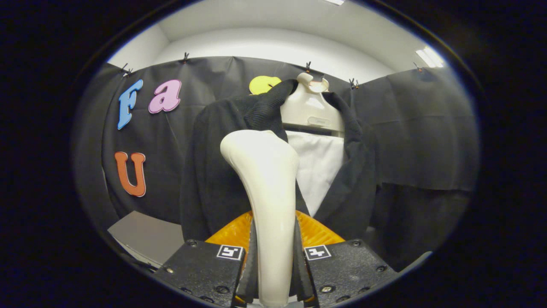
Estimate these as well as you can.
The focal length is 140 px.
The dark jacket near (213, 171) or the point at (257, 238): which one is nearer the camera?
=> The point at (257, 238).
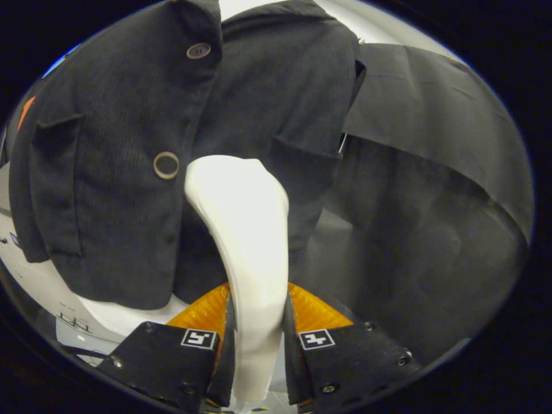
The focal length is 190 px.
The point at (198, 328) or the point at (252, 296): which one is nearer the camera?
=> The point at (198, 328).
